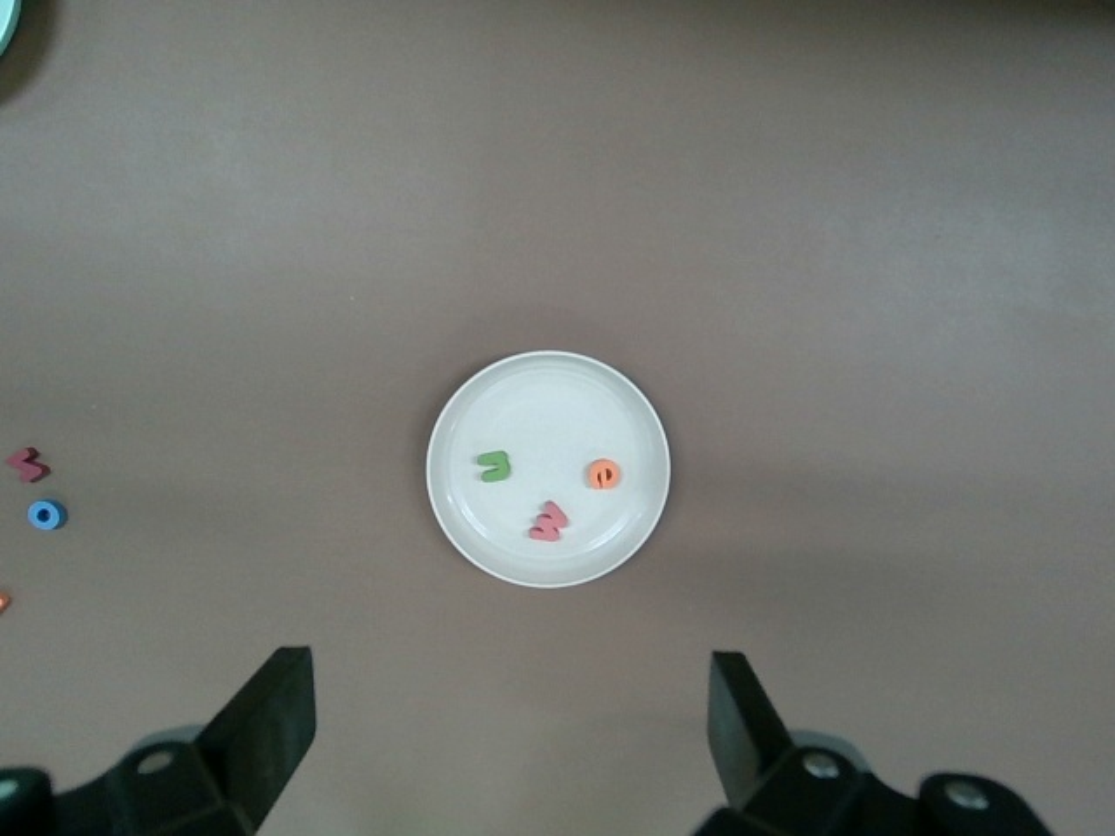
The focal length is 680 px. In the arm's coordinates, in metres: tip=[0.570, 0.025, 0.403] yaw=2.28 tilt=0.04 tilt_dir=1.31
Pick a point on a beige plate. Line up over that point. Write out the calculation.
Beige plate: pixel (549, 392)
Spot straight below the gripper: (533, 421)
Offset right in the image ≈ 0.013 m
Offset up in the image ≈ 0.024 m
Image right, in the arm's axes = (cos(yaw), sin(yaw)) = (cos(2.28), sin(2.28)) = (-0.651, 0.759)
Image up, in the arm's axes = (-sin(yaw), cos(yaw)) = (-0.759, -0.651)
Move = offset right × image right + offset up × image up = 0.013 × (-0.651, 0.759) + 0.024 × (-0.759, -0.651) = (-0.027, -0.006) m
Goal = tip + move = (0.570, 0.025) + (-0.027, -0.006) = (0.543, 0.019) m
Length of the move = √((-0.027)² + (-0.006)²) = 0.028 m
Lined up already (within 0.02 m)? 0.028 ≥ 0.02, so no
